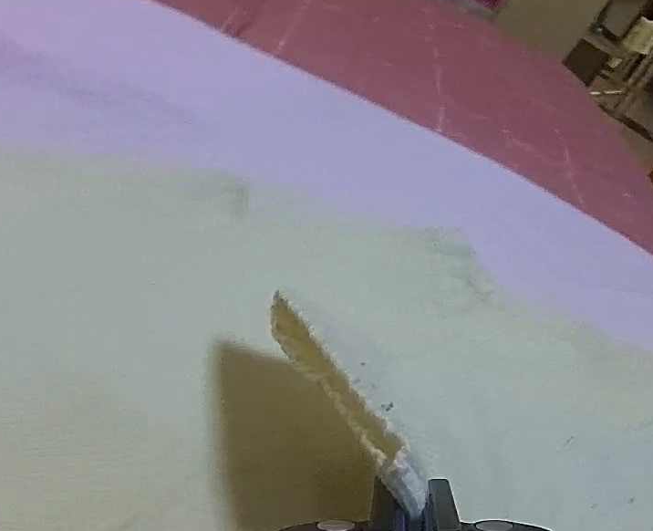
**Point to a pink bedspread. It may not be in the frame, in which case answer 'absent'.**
column 337, row 3

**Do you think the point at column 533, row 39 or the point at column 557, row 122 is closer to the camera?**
The point at column 557, row 122.

